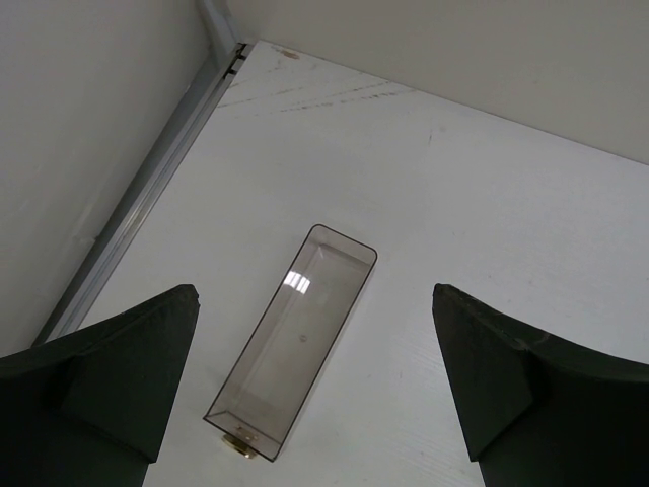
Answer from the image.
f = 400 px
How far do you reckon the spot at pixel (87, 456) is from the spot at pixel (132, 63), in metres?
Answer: approx. 0.564 metres
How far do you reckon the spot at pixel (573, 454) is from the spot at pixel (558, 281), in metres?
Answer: approx. 0.443 metres
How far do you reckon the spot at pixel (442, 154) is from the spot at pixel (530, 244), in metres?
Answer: approx. 0.154 metres
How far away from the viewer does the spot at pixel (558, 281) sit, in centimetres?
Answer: approx. 45.0 centimetres
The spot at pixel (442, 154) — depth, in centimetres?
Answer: approx. 51.1 centimetres
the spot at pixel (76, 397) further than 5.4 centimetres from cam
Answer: yes
